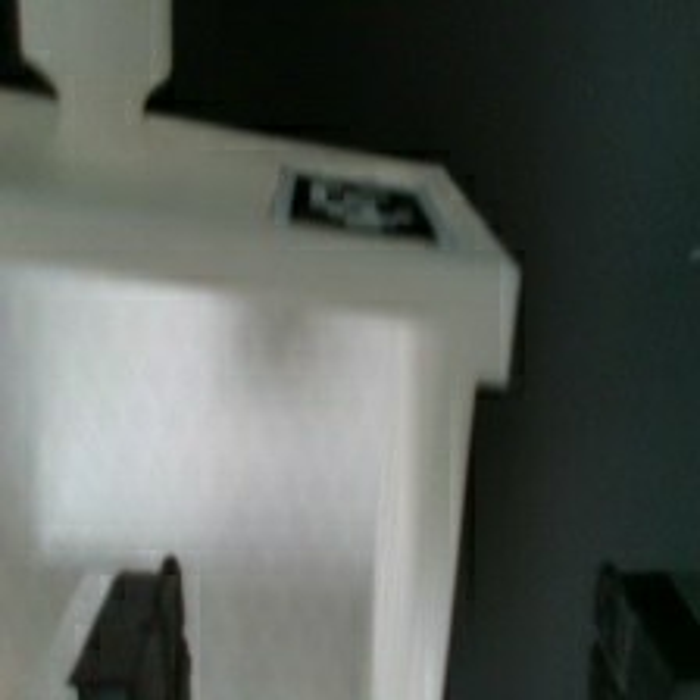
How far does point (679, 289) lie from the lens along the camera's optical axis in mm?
109

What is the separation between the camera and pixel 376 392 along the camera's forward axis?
108 millimetres

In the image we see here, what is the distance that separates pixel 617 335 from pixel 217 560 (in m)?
0.10

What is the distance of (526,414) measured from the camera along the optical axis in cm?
11.3

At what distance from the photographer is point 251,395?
0.11 meters

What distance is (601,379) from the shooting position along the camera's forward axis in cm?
11.2

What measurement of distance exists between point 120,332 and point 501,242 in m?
0.08

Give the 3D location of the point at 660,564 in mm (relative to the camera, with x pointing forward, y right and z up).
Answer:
(123, 76, -31)

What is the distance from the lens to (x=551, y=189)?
0.10 m

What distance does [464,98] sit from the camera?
0.10m

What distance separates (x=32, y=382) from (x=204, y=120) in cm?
4.8

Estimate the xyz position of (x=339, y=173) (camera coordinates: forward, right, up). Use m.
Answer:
(0.089, -0.003, 0.017)

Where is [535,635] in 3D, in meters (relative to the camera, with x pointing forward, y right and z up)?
(0.125, 0.046, -0.041)

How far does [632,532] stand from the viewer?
0.396ft

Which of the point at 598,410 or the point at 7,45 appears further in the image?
the point at 598,410

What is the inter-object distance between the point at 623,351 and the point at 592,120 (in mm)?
31

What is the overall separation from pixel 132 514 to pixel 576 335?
0.332 feet

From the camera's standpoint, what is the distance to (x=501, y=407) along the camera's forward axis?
112mm

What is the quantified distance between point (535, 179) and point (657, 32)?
1.12 inches
